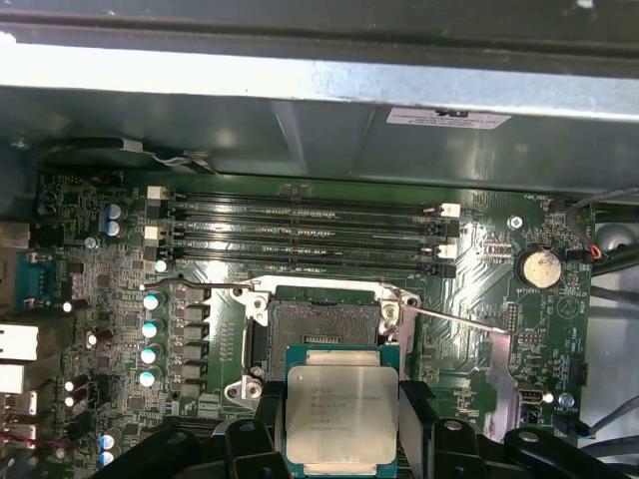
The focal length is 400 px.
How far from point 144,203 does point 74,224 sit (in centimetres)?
4.1

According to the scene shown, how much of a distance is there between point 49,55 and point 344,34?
0.048 meters

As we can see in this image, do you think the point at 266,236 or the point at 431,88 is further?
the point at 266,236

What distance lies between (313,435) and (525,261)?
14.0 cm

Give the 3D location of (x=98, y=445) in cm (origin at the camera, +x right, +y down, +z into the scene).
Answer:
(-12.3, 11.2, 21.9)

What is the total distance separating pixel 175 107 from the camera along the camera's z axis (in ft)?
0.376

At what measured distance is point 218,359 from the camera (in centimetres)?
21.7

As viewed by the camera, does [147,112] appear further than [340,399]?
No

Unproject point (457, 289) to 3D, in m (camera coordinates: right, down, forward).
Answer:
(0.076, 0.024, 0.214)

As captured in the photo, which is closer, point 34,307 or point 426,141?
point 426,141

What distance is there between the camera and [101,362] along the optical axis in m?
0.218

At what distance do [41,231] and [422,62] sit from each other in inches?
8.32

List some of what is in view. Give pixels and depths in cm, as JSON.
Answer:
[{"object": "open socket", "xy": [320, 324], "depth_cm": 21.2}, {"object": "cpu", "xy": [342, 405], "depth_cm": 15.1}]

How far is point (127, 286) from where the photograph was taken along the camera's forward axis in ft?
0.713

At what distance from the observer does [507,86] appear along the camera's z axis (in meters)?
0.063

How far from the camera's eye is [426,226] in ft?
0.680

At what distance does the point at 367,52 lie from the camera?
6.3 cm

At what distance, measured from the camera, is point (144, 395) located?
0.218 meters
